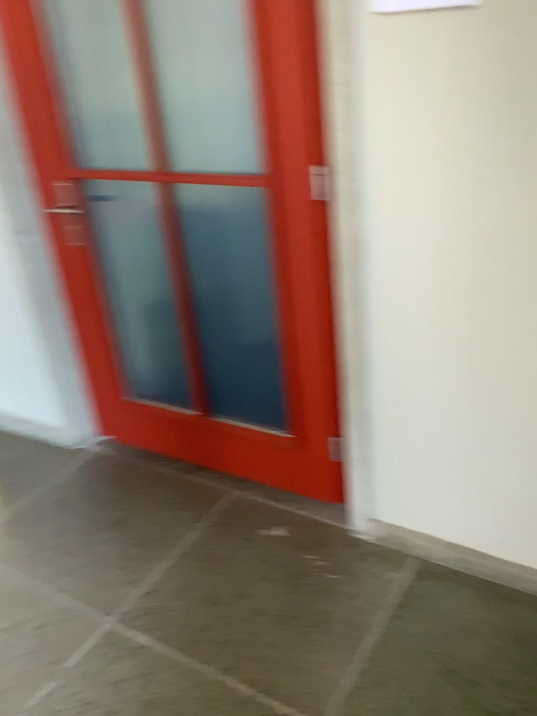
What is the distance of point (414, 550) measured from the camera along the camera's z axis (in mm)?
2049

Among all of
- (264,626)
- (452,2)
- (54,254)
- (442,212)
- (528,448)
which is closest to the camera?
(452,2)

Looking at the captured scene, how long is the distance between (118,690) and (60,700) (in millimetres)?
145

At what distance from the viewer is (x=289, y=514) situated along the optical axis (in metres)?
2.27

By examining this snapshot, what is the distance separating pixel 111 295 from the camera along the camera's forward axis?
2.46 metres

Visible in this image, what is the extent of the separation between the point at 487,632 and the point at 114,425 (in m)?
1.53

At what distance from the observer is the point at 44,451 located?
276 centimetres

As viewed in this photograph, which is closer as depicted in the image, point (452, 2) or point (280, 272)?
point (452, 2)

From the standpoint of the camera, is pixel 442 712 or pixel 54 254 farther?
pixel 54 254

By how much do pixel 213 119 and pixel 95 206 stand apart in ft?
3.30

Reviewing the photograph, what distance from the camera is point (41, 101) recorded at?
2.22 metres

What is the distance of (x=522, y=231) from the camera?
1484mm

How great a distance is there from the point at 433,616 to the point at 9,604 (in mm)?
1243

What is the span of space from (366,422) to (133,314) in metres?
0.91

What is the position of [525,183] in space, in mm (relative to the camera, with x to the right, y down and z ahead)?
(552, -374, 1433)

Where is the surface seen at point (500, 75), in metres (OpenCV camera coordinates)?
(0.48, -0.58, 1.37)

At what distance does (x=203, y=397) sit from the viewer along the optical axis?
2366mm

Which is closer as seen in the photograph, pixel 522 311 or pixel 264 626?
pixel 522 311

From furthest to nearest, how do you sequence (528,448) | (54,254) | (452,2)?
(54,254)
(528,448)
(452,2)

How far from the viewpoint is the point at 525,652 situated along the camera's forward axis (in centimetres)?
172

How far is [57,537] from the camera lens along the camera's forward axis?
7.51 ft

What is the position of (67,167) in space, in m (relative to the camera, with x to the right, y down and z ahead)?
(-0.71, -0.67, 2.39)

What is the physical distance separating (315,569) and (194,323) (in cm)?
87
